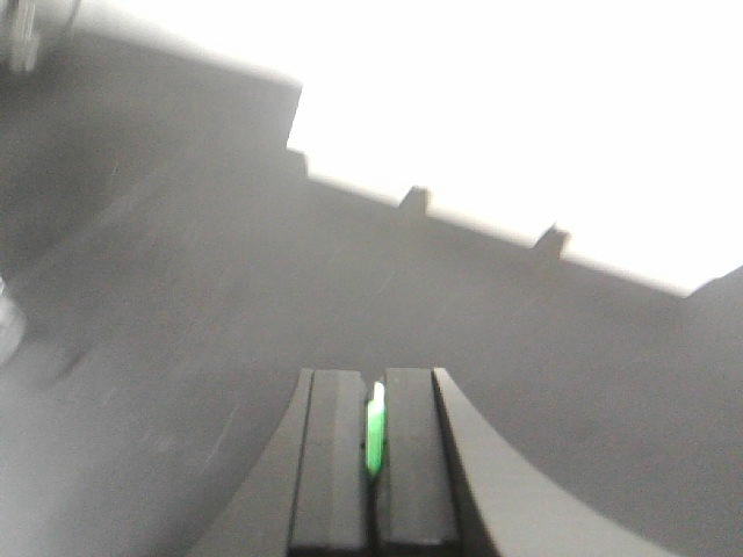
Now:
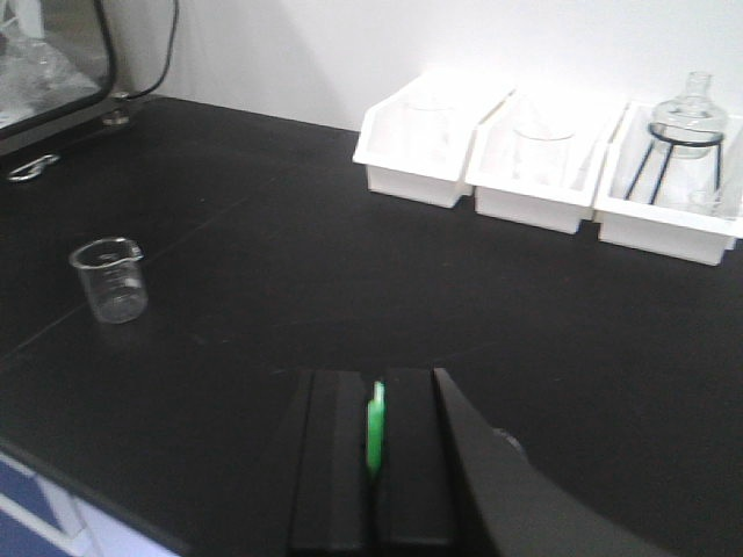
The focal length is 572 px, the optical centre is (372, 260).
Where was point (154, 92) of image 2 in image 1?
[74, 25]
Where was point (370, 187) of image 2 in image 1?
[309, 175]
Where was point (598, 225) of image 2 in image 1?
[560, 239]
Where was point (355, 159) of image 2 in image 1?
[290, 145]
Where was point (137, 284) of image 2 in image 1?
[1, 323]
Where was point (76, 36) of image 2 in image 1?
out of view
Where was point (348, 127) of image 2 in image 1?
[294, 83]
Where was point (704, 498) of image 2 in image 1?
out of view
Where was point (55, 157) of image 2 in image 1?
out of view
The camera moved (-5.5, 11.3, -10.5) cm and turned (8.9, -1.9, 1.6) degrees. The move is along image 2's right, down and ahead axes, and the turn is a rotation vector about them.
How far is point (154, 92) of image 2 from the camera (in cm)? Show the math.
In image 1: (74, 25)
Lens distortion: small
Corrected for the turn = (74, 25) rotated by (-8.9, 1.9, -1.6) degrees = (106, 134)
Shift in x = 106 − 154 = -48 px
Pixels from centre = 106 − 372 = -266 px
Depth = (focal length × move right − pixels from centre × move ahead) / shift = (572 × (-5.5) − (-266) × (-10.5)) / (-48) = (-3146 − 2793) / (-48) = -5939 / (-48) = 123.7 cm
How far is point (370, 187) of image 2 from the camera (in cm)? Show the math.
In image 1: (309, 175)
Lens distortion: small
Corrected for the turn = (309, 175) rotated by (-8.9, 1.9, -1.6) degrees = (328, 266)
Shift in y = 266 − 187 = 79 px
Pixels from centre = 266 − 260 = 6 px
Depth = (focal length × move down − pixels from centre × move ahead) / shift = (572 × 11.3 − 6 × (-10.5)) / 79 = (6463.6 − (-63)) / 79 = 6526.6 / 79 = 82.6 cm
